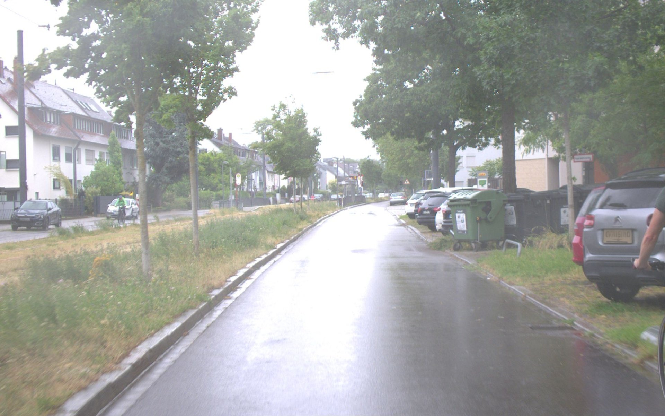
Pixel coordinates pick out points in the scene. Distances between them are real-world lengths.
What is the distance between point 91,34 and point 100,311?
695 centimetres

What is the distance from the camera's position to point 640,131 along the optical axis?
133 ft

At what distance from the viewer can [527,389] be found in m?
9.02

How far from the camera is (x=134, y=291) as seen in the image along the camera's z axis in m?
14.1

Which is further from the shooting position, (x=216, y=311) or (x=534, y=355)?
(x=216, y=311)

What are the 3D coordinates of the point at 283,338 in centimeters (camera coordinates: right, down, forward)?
(-47, 136, 1206)

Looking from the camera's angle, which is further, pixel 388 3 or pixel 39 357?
pixel 388 3

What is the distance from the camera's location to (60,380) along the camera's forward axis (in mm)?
8729

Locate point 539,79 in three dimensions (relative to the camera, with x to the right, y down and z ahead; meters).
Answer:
(3.95, -2.33, 22.41)

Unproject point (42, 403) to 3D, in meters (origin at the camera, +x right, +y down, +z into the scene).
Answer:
(-1.93, 1.33, 7.97)

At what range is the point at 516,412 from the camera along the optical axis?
26.6 ft

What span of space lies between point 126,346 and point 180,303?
3129 mm

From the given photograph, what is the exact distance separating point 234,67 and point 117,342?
1214 cm

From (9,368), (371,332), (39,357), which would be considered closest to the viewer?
(9,368)

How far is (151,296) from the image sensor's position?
13.3 meters

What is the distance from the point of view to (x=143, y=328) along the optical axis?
11502mm

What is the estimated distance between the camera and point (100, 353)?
9.97 meters

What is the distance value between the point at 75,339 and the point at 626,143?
1417 inches

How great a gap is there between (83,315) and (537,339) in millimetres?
4555

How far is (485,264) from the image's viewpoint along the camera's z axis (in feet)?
76.9

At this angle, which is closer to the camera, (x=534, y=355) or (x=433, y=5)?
(x=534, y=355)

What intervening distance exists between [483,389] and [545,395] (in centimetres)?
52

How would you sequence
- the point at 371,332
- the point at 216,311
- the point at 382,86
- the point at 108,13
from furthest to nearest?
the point at 382,86 > the point at 108,13 > the point at 216,311 > the point at 371,332
